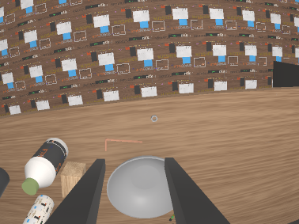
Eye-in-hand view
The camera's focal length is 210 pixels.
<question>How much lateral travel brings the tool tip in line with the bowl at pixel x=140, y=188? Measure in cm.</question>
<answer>Right: 1.7 cm</answer>
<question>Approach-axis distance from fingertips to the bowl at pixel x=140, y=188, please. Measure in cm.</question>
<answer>Roughly 28.9 cm</answer>
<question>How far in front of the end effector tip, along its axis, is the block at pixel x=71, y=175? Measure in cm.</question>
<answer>Roughly 23.4 cm</answer>
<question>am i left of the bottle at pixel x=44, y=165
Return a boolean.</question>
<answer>False</answer>
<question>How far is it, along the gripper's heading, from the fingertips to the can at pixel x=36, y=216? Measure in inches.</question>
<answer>Roughly 8.1 in</answer>
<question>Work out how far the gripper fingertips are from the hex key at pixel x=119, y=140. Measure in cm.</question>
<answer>Roughly 30.9 cm</answer>
